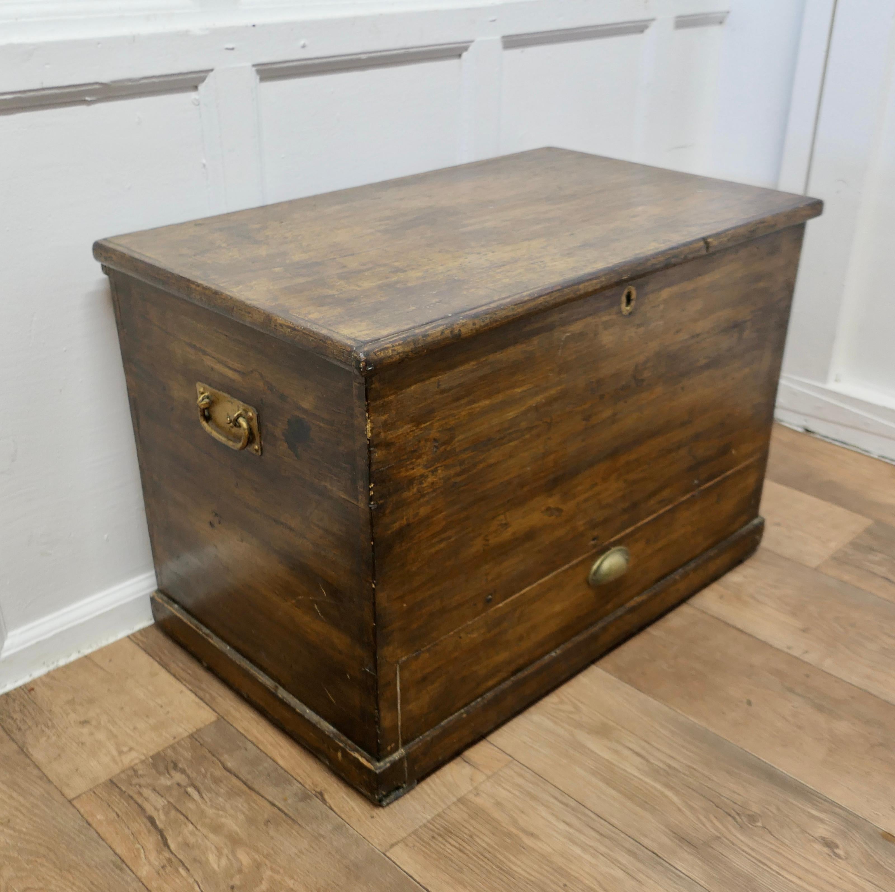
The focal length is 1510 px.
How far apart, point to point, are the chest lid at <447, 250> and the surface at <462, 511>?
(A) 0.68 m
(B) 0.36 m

B

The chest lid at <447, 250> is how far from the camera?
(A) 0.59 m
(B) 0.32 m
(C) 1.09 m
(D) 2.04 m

D

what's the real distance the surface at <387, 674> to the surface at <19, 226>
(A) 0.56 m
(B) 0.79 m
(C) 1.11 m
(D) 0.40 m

B

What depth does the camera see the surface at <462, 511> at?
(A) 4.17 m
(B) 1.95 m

B

